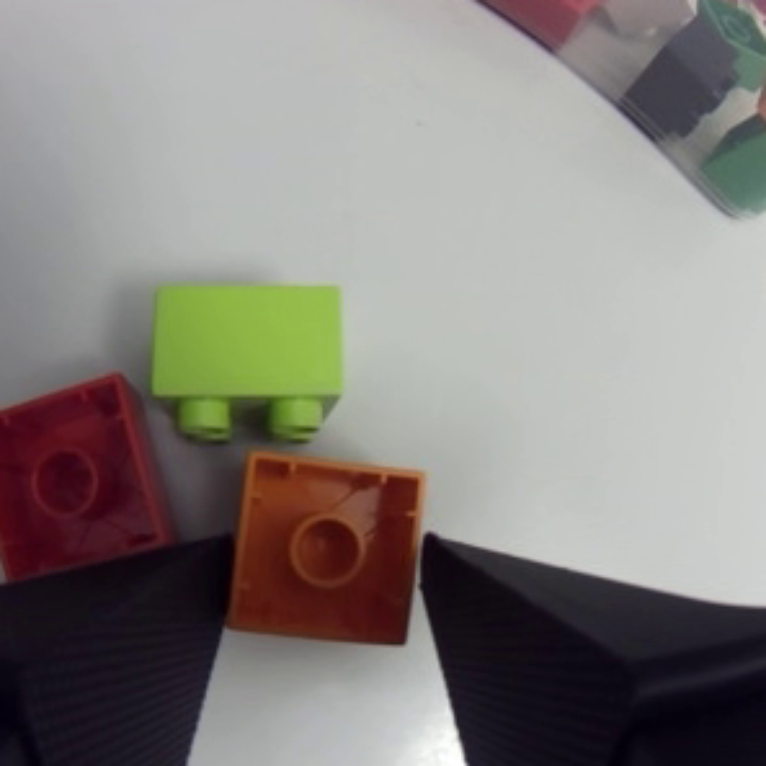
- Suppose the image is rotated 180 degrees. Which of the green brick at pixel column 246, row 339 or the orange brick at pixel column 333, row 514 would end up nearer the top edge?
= the orange brick
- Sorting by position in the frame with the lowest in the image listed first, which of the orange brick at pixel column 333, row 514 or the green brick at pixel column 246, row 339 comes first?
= the orange brick
